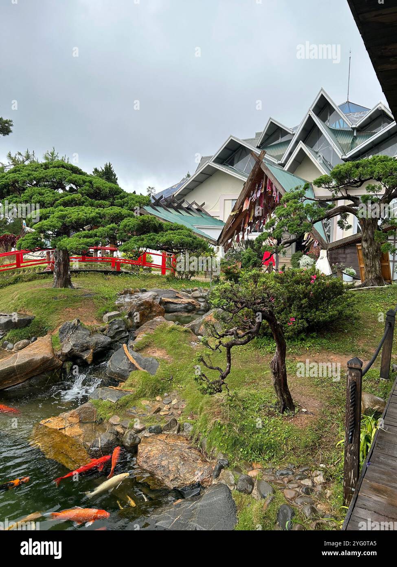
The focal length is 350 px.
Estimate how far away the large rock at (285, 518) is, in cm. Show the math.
Opposite edges: (287, 504), (283, 530)
Real size ≈ 32.2 cm
Size in pixels = √((287 − 283)² + (530 − 504)²) = 26 px
Distance = focal length × real size / size in pixels = 350 × 32.2 / 26 = 433.5 cm
